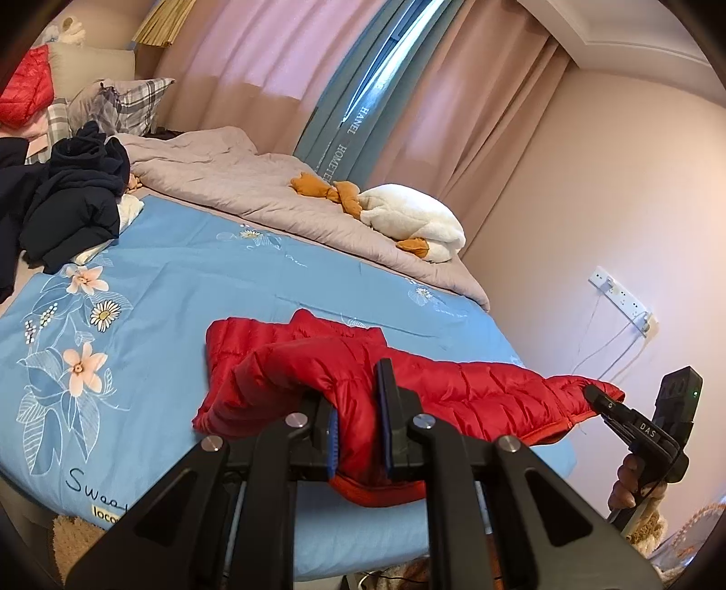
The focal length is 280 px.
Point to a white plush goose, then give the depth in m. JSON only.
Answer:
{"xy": [408, 218], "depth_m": 1.026}

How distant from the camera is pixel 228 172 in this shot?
867 mm

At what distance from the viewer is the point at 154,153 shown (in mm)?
634

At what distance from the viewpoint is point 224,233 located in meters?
0.658

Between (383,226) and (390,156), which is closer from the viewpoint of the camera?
(383,226)

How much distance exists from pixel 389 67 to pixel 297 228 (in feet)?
3.635

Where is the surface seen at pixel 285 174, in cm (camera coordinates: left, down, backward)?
(35.5, -56.0, -114.9)

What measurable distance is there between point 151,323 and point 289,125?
130.5 centimetres

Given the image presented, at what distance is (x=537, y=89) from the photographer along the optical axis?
1194mm

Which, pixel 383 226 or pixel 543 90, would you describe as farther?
pixel 543 90

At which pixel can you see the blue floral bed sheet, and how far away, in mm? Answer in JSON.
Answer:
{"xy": [204, 282], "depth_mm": 481}

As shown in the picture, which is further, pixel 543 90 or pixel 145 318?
pixel 543 90

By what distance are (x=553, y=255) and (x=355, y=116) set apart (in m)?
1.307

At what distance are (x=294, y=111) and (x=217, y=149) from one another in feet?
1.554

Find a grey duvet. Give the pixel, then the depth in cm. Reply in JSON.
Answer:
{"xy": [254, 191], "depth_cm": 81.9}

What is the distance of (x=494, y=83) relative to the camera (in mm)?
1166

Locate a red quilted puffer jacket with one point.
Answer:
(453, 386)

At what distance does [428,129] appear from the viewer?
1.363 metres

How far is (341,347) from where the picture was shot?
11.2 centimetres

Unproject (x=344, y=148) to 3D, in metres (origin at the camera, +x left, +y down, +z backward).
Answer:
(0.106, -0.827, -1.392)

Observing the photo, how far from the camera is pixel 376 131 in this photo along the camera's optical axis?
133.9 cm
